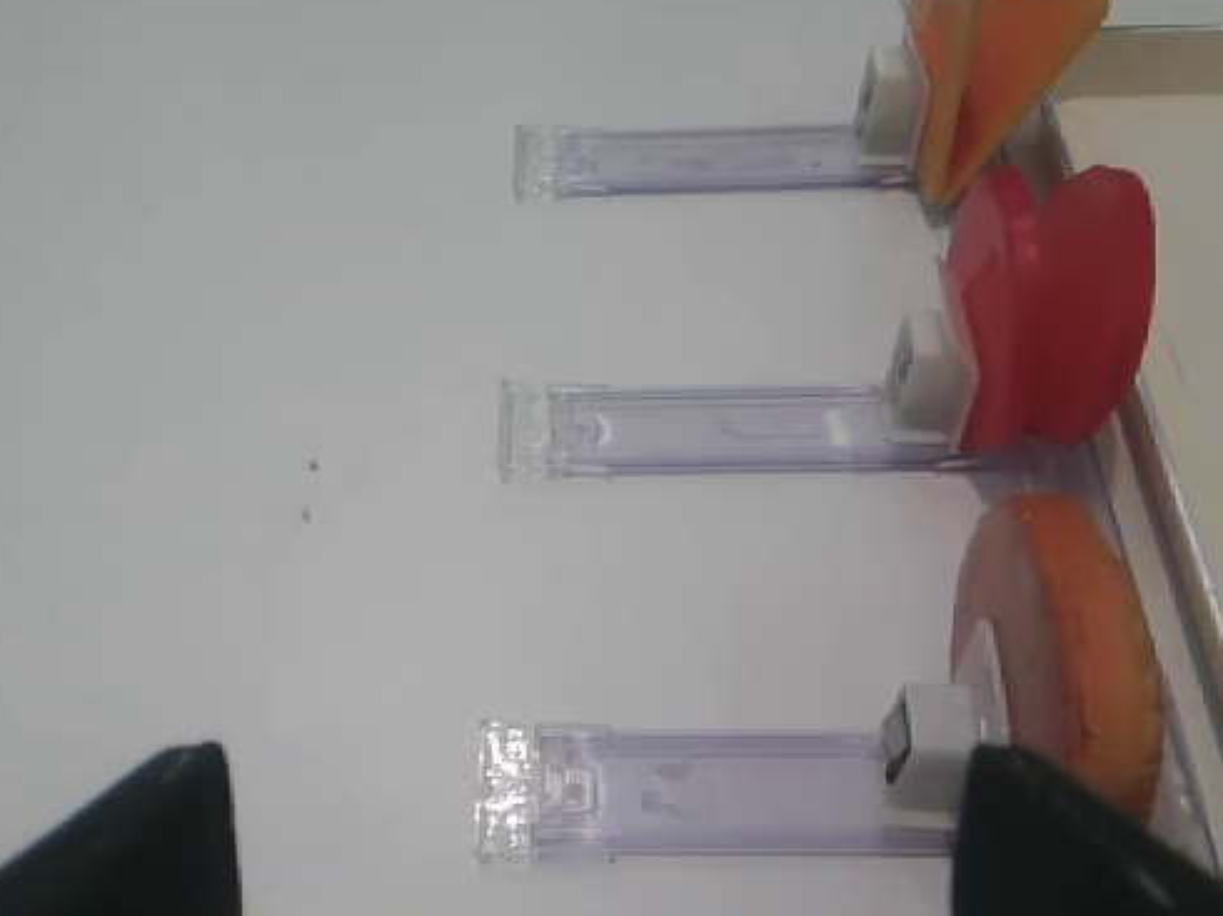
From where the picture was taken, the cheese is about 419 millimetres away.
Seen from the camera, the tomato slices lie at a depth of 340 millimetres.
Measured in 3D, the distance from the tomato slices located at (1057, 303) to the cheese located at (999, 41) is 129 millimetres.
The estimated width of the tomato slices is 58 millimetres.
